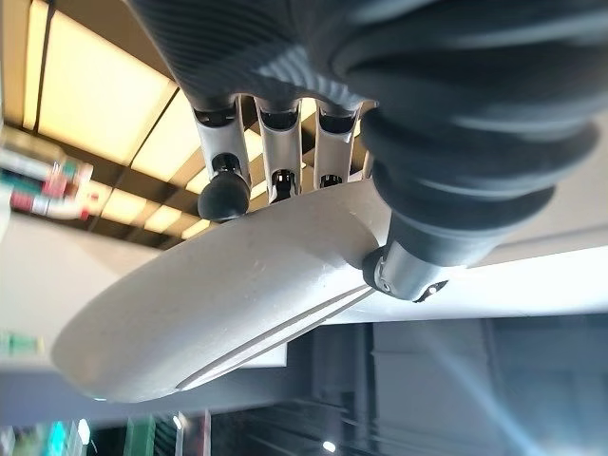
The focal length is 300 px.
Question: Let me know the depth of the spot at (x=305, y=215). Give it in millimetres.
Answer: 123 mm

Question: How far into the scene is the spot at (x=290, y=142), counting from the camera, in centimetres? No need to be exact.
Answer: 15 cm

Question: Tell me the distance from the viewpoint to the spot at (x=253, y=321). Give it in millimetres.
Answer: 120 mm

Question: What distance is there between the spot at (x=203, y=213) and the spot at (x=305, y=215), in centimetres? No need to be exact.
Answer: 4 cm

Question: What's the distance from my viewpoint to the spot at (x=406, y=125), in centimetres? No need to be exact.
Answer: 6 cm

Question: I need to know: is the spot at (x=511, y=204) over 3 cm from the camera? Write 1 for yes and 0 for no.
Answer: 1

